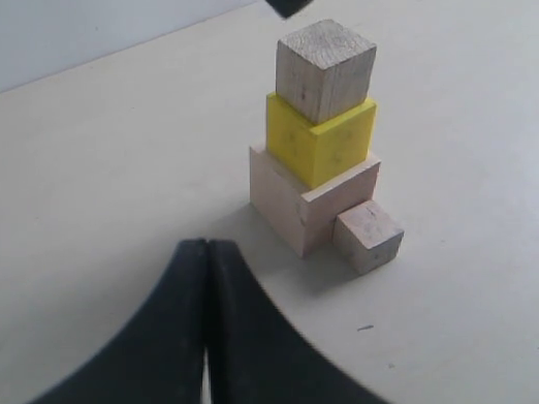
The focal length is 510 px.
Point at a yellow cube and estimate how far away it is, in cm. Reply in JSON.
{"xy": [317, 152], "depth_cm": 37.3}
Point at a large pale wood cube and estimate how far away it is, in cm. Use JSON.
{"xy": [298, 212], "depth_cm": 41.7}
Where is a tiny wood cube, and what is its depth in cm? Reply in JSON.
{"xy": [368, 237], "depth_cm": 41.9}
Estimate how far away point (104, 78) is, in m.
0.667
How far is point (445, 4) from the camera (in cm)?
74.1
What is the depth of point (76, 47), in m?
0.671
